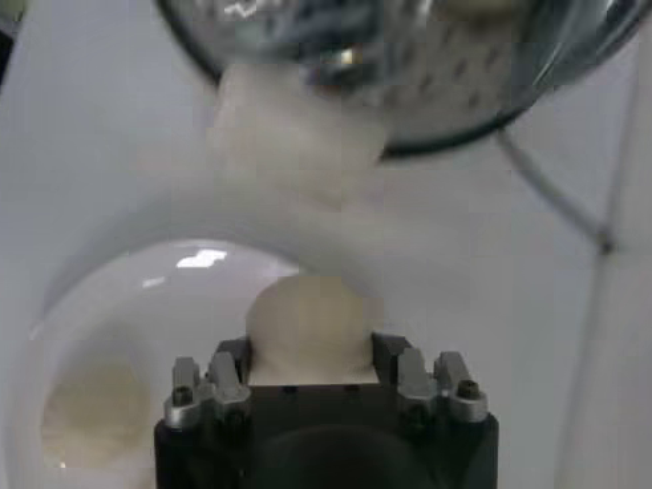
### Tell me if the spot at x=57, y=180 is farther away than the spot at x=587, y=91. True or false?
false

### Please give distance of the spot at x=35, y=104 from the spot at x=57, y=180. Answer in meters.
0.072 meters

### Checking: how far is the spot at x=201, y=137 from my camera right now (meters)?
0.401 meters

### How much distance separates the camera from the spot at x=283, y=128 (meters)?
0.212 meters

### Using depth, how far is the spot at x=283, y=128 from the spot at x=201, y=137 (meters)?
0.217 meters

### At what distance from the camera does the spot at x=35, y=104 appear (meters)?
0.381 meters

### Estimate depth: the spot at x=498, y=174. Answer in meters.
0.442 meters

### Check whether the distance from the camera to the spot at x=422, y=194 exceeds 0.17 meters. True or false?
true

